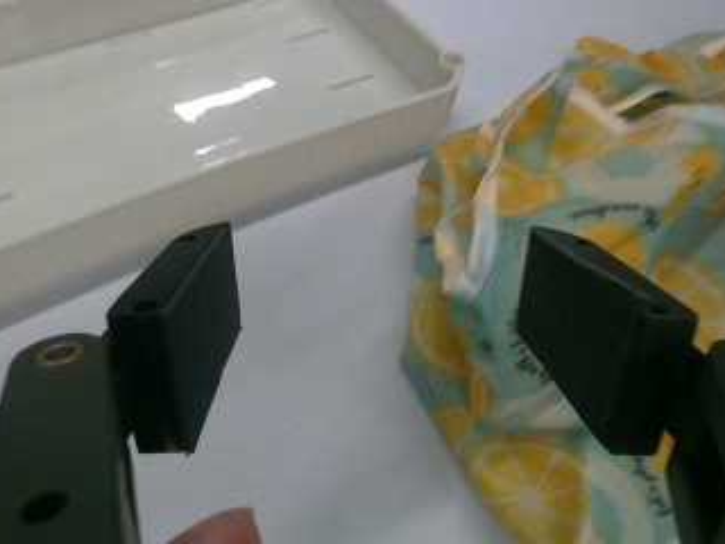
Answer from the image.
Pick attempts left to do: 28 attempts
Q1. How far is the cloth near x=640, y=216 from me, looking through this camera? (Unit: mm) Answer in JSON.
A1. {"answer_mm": 158}

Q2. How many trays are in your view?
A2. There is one tray in my view.

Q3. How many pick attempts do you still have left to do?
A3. I have 28 attempts left to do.

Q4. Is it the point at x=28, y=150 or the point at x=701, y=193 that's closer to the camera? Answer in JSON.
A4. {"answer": "point at x=701, y=193"}

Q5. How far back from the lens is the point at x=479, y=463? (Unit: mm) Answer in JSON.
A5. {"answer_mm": 189}

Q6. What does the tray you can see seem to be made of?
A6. It seems to be made of glossy plastic.

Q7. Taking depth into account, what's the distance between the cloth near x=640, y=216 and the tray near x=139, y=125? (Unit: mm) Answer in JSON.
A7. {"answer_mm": 276}

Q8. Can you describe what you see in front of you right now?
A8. My two black gripper jaws are open above a pale surface. A crumpled teal fabric item with a yellow citrus print lies on the right, and a shallow off-white tray sits at the upper left. A bit of what looks like a fingertip shows at the bottom edge.

